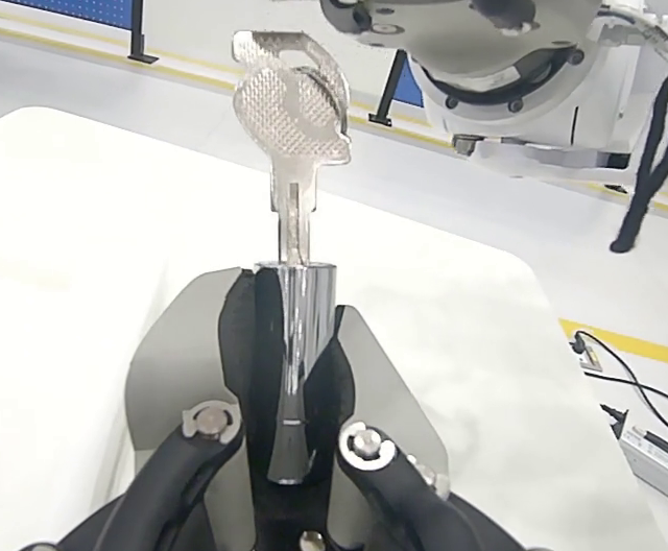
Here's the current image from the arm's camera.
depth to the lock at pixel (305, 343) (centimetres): 11.1
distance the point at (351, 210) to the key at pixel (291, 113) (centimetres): 45.9
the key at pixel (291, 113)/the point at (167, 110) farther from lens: point at (167, 110)
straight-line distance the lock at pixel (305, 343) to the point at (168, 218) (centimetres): 36.0
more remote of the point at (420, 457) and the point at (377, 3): point at (377, 3)
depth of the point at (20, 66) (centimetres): 233.5
